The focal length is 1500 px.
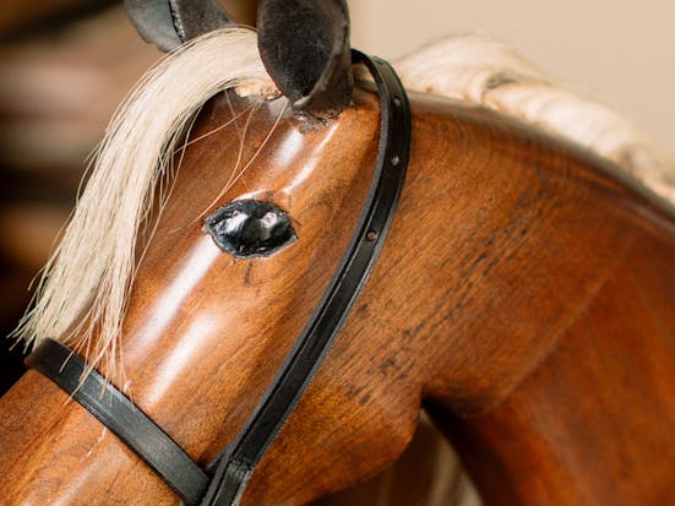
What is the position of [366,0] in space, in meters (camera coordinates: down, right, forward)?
(-0.38, 0.04, 2.29)

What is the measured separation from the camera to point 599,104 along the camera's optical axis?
83 cm

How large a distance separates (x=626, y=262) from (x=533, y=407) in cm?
9

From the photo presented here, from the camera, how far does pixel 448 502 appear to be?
95 cm

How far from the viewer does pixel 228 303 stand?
2.16 feet

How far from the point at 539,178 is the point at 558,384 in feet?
0.35

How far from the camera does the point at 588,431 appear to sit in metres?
0.77

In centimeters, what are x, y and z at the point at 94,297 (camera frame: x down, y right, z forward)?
(2, -11, 67)

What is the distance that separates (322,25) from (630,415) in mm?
284

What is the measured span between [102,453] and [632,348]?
0.29 m

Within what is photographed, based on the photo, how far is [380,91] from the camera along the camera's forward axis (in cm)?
68

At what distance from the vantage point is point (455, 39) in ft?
2.66

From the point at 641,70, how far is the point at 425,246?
4.81 ft

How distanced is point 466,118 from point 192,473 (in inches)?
8.4

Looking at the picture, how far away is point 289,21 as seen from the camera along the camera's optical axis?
622 mm

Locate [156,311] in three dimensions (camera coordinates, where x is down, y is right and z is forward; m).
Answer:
(0.03, -0.08, 0.66)

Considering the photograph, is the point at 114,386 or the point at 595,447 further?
the point at 595,447

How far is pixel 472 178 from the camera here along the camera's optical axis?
71 centimetres

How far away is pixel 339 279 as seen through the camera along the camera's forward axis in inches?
26.6
